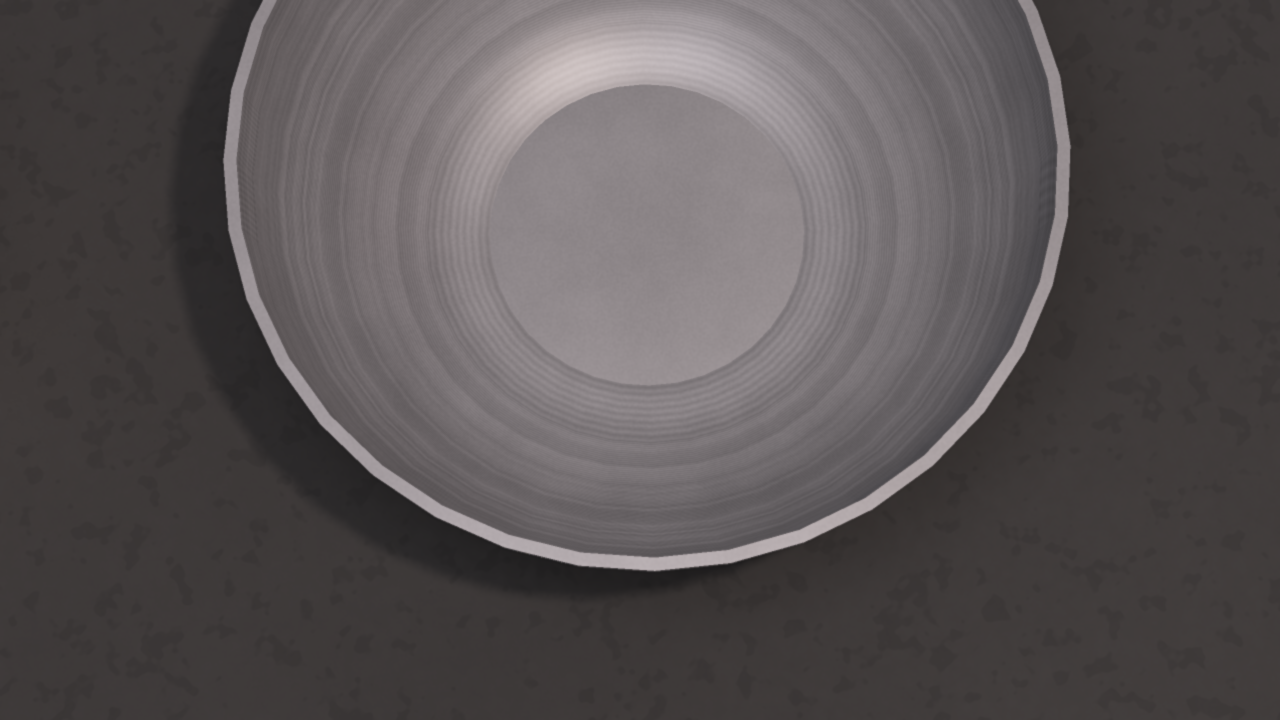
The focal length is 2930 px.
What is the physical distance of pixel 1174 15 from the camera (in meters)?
0.766

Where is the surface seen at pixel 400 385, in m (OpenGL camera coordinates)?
(-0.059, -0.006, -0.717)

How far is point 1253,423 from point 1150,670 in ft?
0.225

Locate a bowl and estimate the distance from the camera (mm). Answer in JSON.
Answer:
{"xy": [647, 252], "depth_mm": 746}

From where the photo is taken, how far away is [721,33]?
2.482ft

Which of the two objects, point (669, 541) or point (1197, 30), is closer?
point (669, 541)

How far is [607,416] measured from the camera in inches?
28.86

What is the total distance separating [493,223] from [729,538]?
0.113 metres

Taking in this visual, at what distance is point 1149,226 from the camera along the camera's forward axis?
2.466ft

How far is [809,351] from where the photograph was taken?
0.737 meters

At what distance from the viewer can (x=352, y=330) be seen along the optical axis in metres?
0.717

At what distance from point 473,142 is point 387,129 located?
24mm

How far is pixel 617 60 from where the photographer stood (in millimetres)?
757

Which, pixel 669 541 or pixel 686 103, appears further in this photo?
pixel 686 103

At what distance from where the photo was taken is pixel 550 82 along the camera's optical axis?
0.756 m

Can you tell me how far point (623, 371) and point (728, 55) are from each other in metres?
0.088

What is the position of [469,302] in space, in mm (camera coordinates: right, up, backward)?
(-43, 15, -741)
